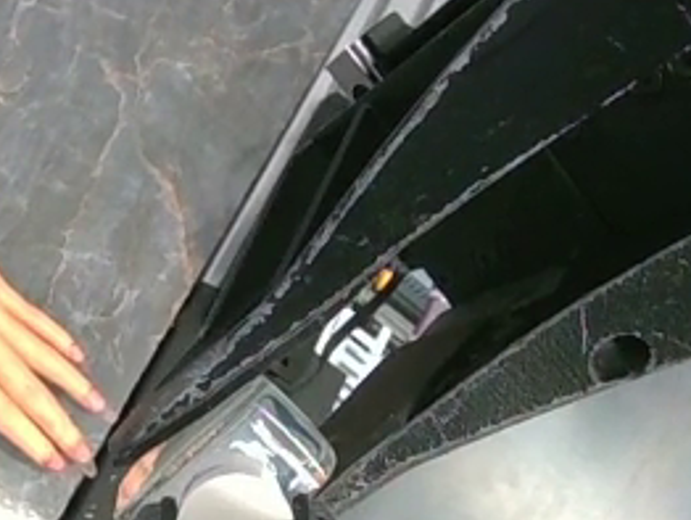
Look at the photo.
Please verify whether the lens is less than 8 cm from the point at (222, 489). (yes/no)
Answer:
no
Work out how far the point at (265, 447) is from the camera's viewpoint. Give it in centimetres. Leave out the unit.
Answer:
16.3
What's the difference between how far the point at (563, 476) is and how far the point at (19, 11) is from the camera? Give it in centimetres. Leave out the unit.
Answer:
14.0
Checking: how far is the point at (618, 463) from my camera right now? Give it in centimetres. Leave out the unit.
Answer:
77.8
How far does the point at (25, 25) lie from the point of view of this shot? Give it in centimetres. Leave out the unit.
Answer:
60.0
